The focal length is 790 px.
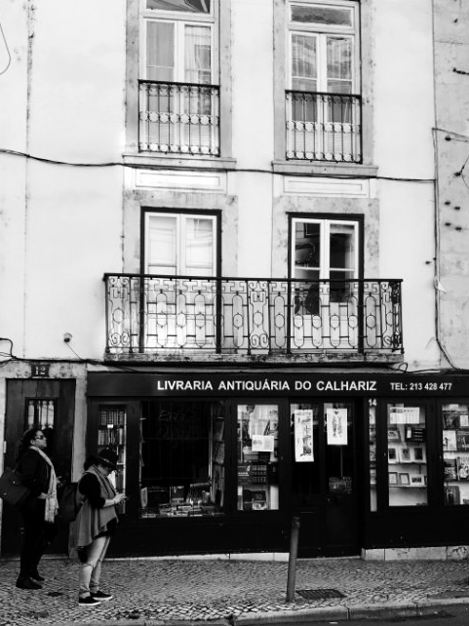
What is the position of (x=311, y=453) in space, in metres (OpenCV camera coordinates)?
(1.15, 2.10, 11.62)

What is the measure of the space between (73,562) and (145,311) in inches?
146

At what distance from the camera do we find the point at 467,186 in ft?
42.4

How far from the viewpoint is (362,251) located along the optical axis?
40.9 ft

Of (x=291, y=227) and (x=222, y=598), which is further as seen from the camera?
(x=291, y=227)

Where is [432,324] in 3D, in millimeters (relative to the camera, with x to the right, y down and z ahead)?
(3135, 183, 12487)

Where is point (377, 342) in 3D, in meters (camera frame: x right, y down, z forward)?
(2.22, 0.46, 12.17)

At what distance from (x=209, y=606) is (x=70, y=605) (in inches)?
58.4

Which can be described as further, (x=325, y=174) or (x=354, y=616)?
(x=325, y=174)

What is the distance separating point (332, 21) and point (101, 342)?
6455 millimetres

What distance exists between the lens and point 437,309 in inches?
493

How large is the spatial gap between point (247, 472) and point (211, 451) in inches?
24.2

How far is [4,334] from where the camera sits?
1122 cm

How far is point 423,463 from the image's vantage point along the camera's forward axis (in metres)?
11.9

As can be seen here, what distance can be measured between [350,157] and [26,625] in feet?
28.1

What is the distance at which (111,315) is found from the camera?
37.7 feet

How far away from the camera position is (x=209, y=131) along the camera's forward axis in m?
12.4

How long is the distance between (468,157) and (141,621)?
29.7ft

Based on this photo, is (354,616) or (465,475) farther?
(465,475)

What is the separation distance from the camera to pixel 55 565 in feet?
34.2

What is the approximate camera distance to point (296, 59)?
509 inches
